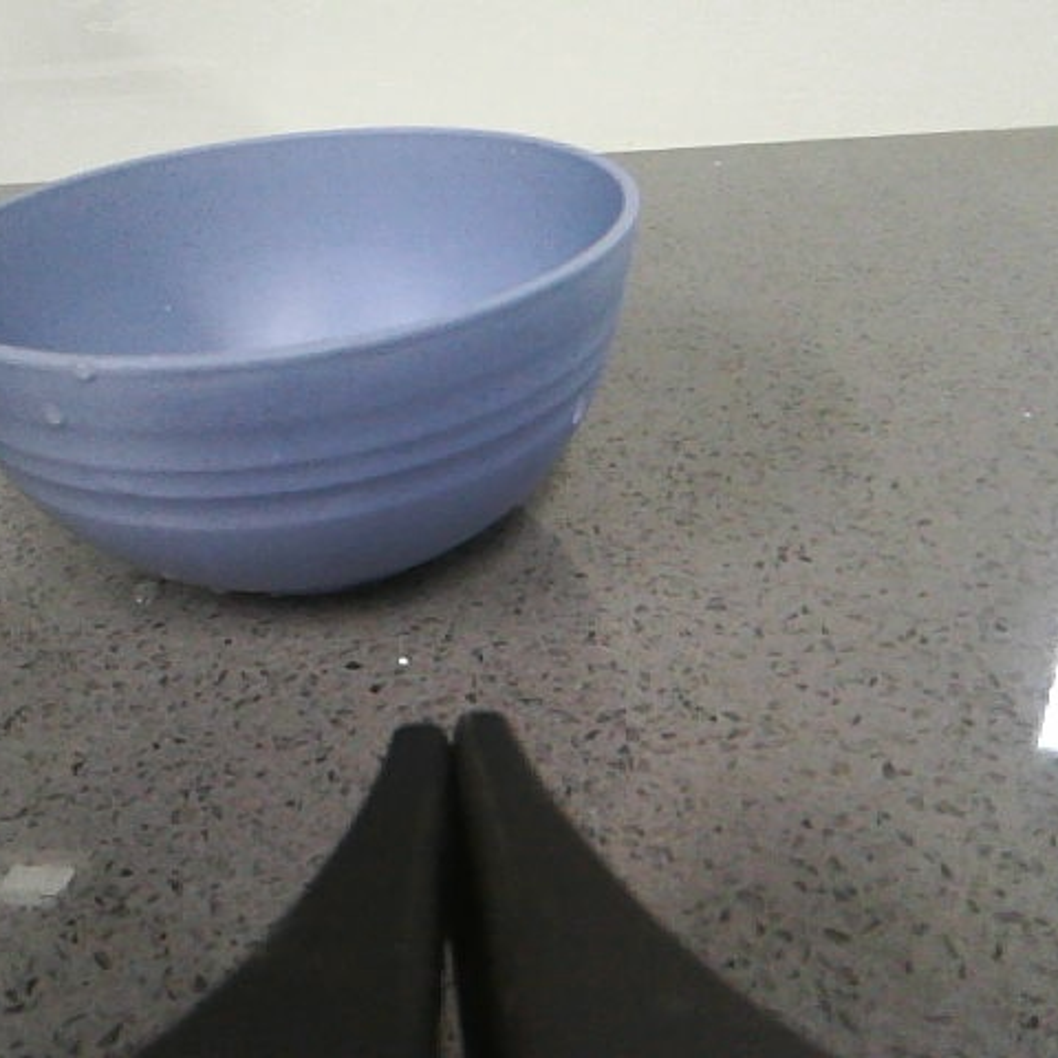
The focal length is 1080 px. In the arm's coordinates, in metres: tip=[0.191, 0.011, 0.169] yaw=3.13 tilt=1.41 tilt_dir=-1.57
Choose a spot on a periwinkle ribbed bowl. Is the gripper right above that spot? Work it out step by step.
Periwinkle ribbed bowl: pixel (283, 355)
Where the gripper would land: below the picture
Error right in the picture ~ -0.023 m
Error up in the picture ~ 0.068 m
Picture right, in the arm's axes = (cos(yaw), sin(yaw)) = (cos(3.13), sin(3.13)) = (-1.000, 0.012)
Picture up, in the arm's axes = (-sin(yaw), cos(yaw)) = (-0.012, -1.000)
Move = error right * picture right + error up * picture up = -0.023 * (-1.000, 0.012) + 0.068 * (-0.012, -1.000) = (0.022, -0.068) m
Goal = tip + move = (0.191, 0.011) + (0.022, -0.068) = (0.213, -0.057) m
Length of the move = sqrt(0.022**2 + (-0.068)**2) = 0.071 m
Lined up (within 0.02 m)? 0.071 >= 0.02, so no
